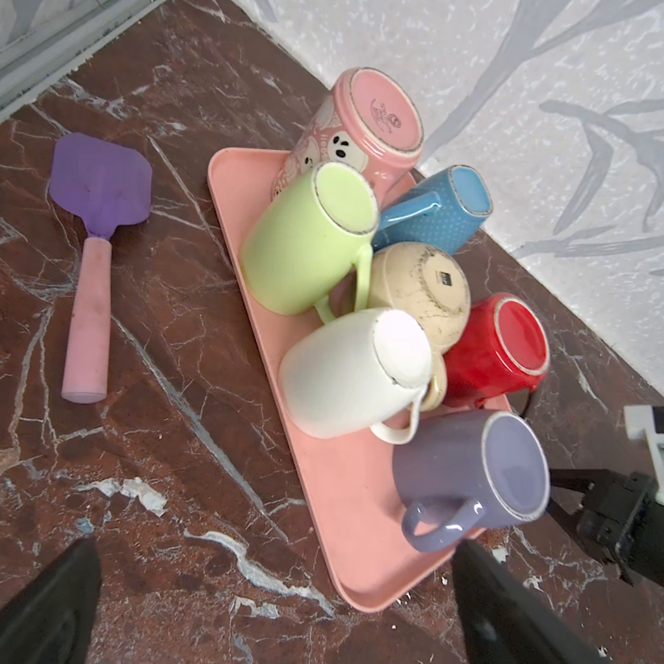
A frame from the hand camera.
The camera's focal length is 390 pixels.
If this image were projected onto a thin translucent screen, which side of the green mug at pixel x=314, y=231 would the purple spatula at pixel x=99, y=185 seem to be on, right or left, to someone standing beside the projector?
left
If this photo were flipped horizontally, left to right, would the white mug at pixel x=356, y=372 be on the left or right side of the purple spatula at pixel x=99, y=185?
left
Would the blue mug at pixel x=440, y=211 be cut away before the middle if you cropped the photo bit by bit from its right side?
yes
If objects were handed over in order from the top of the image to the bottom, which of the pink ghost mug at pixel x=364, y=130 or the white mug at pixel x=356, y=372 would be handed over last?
the white mug
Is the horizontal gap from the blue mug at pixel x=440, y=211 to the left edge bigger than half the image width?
yes
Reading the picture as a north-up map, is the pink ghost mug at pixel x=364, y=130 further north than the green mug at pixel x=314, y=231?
yes
